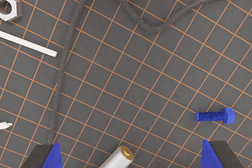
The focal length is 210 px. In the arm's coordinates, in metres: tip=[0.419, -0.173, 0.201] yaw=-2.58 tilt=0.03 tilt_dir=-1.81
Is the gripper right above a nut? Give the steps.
Nut: pixel (15, 7)
Spot straight below the gripper: (128, 85)
Offset right in the picture: about -0.095 m
Offset up in the picture: about 0.075 m
Picture right, in the arm's axes = (cos(yaw), sin(yaw)) = (cos(-2.58), sin(-2.58)) = (-0.846, -0.533)
Picture up, in the arm's axes = (-sin(yaw), cos(yaw)) = (0.533, -0.846)
Move = offset right * picture right + offset up * picture up = -0.095 * (-0.846, -0.533) + 0.075 * (0.533, -0.846) = (0.120, -0.013) m
Target = tip + move = (0.419, -0.173) + (0.120, -0.013) = (0.539, -0.186) m
Length of the move = sqrt(0.120^2 + (-0.013)^2) = 0.121 m
Lined up (within 0.02 m)? 0.121 >= 0.02, so no
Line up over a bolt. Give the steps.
Bolt: pixel (216, 115)
Spot straight below the gripper: (128, 85)
Offset right in the picture: about 0.091 m
Offset up in the picture: about -0.032 m
Picture right, in the arm's axes = (cos(yaw), sin(yaw)) = (cos(-2.58), sin(-2.58)) = (-0.846, -0.533)
Picture up, in the arm's axes = (-sin(yaw), cos(yaw)) = (0.533, -0.846)
Move = offset right * picture right + offset up * picture up = 0.091 * (-0.846, -0.533) + (-0.032) * (0.533, -0.846) = (-0.094, -0.021) m
Target = tip + move = (0.419, -0.173) + (-0.094, -0.021) = (0.325, -0.194) m
Length of the move = sqrt((-0.094)^2 + (-0.021)^2) = 0.096 m
Already lined up (within 0.02 m)? 0.096 >= 0.02, so no
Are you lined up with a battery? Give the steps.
Battery: pixel (112, 166)
Spot straight below the gripper: (128, 85)
Offset right in the picture: about -0.019 m
Offset up in the picture: about -0.083 m
Picture right, in the arm's axes = (cos(yaw), sin(yaw)) = (cos(-2.58), sin(-2.58)) = (-0.846, -0.533)
Picture up, in the arm's axes = (-sin(yaw), cos(yaw)) = (0.533, -0.846)
Move = offset right * picture right + offset up * picture up = -0.019 * (-0.846, -0.533) + (-0.083) * (0.533, -0.846) = (-0.028, 0.080) m
Target = tip + move = (0.419, -0.173) + (-0.028, 0.080) = (0.391, -0.093) m
Length of the move = sqrt((-0.028)^2 + 0.080^2) = 0.085 m
Lined up (within 0.02 m)? 0.085 >= 0.02, so no
